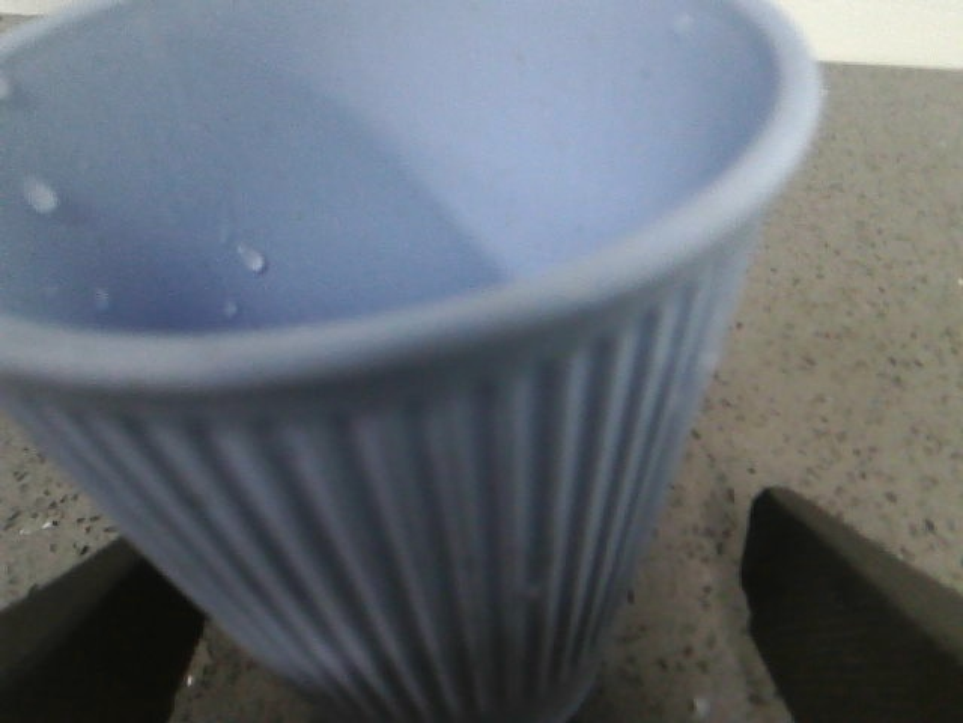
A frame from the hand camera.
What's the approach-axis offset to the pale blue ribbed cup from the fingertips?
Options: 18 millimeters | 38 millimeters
18 millimeters
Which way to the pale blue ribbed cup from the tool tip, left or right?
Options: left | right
left
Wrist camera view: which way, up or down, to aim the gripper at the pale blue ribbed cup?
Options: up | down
up
